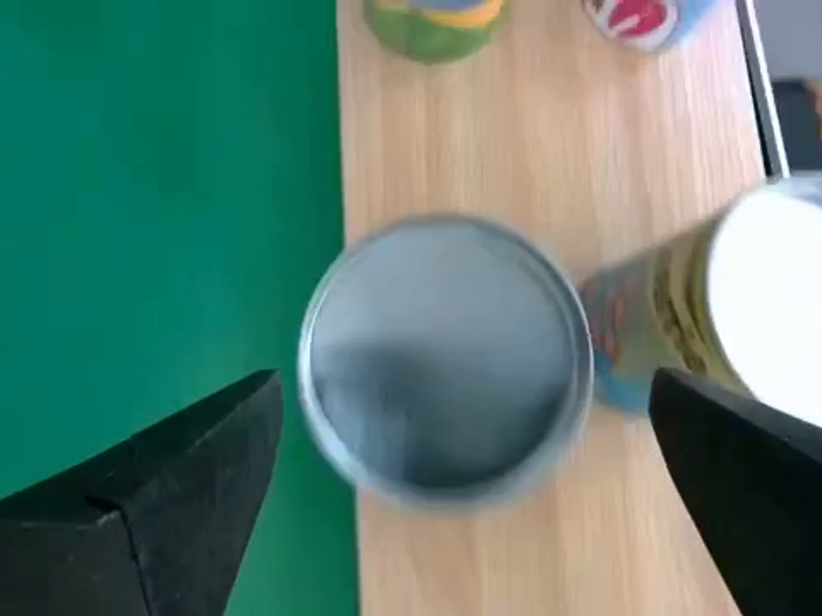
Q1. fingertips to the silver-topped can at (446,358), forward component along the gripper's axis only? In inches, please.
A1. Approx. 0.9 inches.

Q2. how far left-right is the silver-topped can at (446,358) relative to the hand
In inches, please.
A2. Probably 0.2 inches left.

